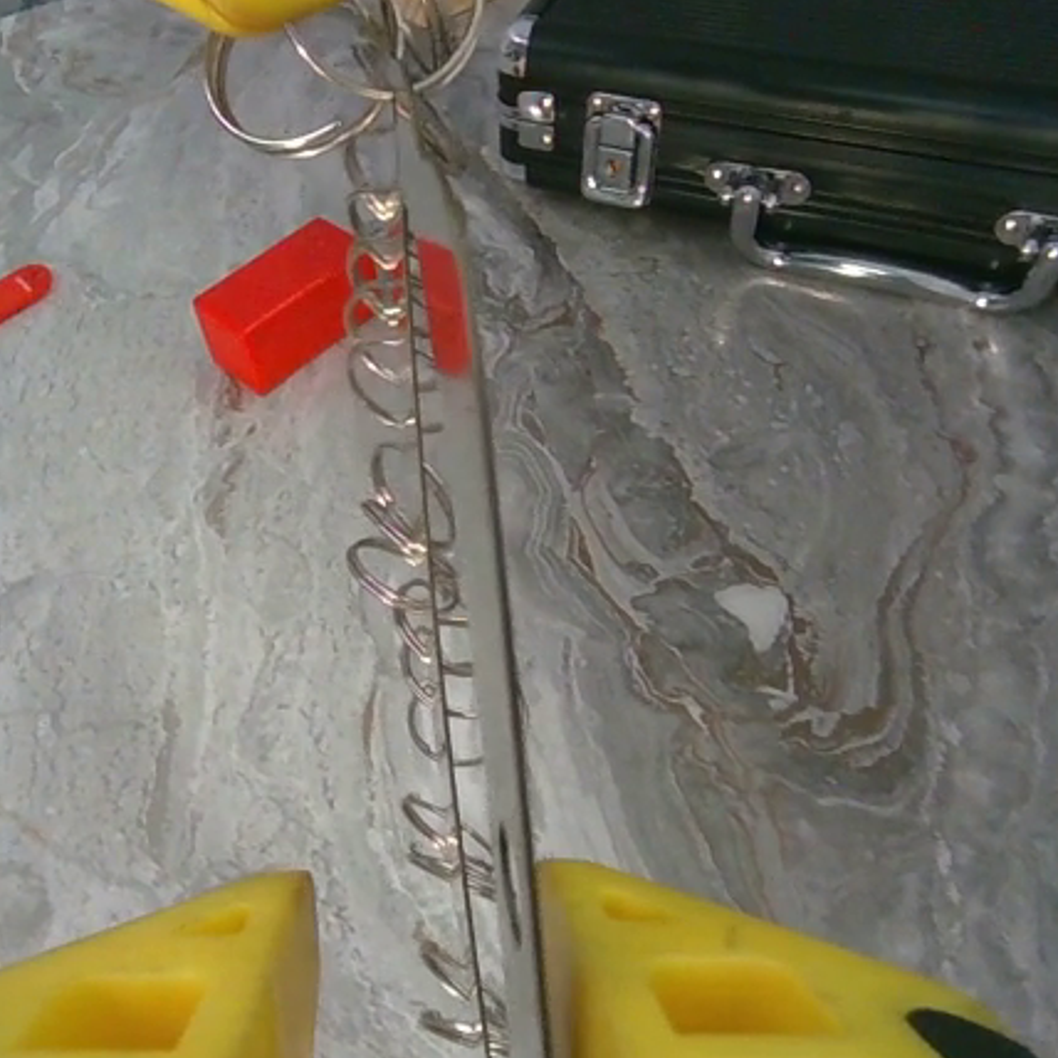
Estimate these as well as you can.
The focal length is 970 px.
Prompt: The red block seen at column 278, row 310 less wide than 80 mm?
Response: yes

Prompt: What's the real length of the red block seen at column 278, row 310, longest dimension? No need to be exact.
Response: Roughly 56 mm at its longest.

